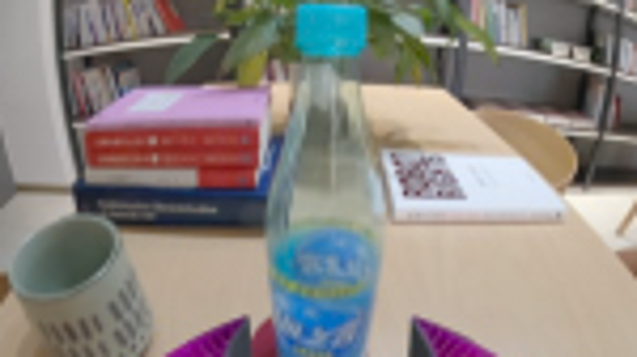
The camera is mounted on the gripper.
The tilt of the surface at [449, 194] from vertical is 89°.
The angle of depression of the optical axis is 28°.
